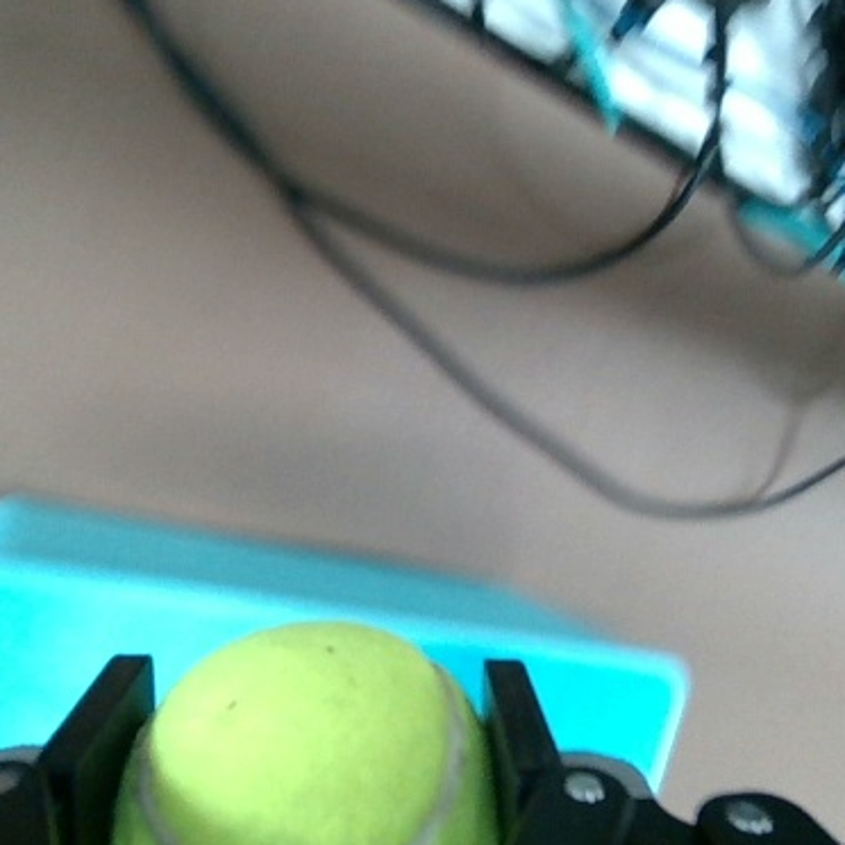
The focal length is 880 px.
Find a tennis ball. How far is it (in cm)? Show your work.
Position in the image: (310, 764)
Edge pixels: (126, 771), (489, 771)
Apparent span = 489 - 126 = 363 px
True span ≈ 5.5 cm
Distance from the camera = focal length × true span / apparent span = 880 × 5.5 / 363 = 13.3 cm
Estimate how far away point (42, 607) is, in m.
0.308
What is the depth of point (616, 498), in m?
0.412
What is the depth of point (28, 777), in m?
0.114
